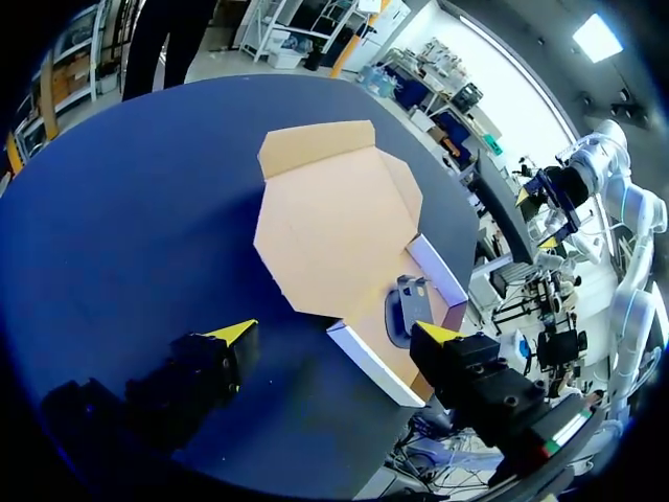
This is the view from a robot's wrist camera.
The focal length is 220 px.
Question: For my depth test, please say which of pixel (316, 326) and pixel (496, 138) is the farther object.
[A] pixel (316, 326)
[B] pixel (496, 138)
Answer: B

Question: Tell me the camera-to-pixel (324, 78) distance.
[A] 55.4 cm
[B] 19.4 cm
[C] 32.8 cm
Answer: A

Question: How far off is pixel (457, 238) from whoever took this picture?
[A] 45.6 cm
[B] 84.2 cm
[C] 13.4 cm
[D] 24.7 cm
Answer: A

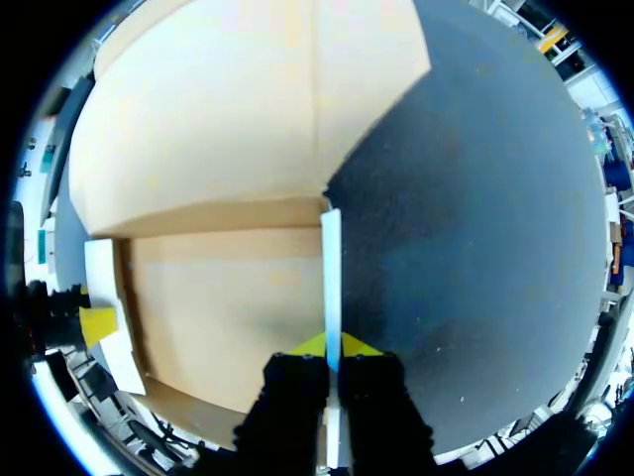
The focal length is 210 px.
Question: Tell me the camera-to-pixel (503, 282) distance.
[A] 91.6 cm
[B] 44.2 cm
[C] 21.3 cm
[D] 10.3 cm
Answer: D

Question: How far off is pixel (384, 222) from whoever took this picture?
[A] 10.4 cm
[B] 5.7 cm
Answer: A

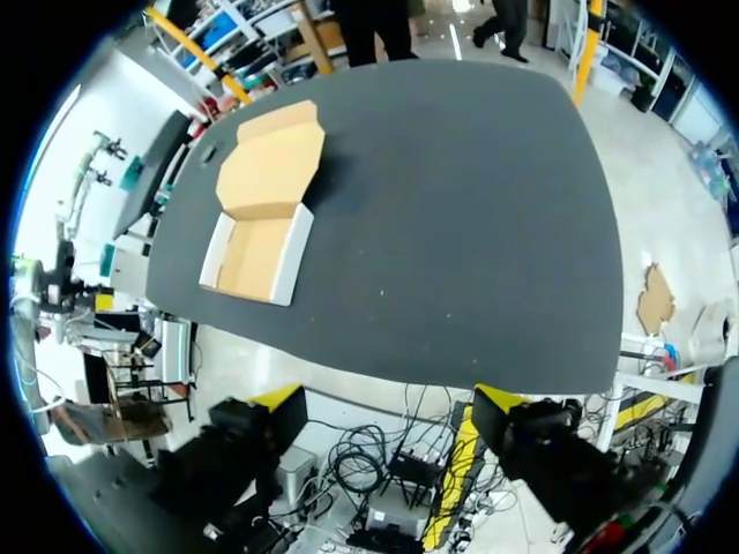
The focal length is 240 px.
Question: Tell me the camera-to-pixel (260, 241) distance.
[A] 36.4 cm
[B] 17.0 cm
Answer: A

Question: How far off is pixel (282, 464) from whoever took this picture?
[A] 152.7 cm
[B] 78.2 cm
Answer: B

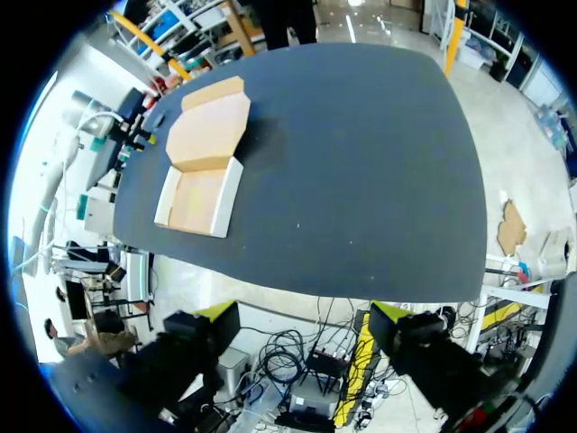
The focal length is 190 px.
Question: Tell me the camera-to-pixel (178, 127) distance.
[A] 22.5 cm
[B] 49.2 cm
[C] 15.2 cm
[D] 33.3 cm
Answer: D

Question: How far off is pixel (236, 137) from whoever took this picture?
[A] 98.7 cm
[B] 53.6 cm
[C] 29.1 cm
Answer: C

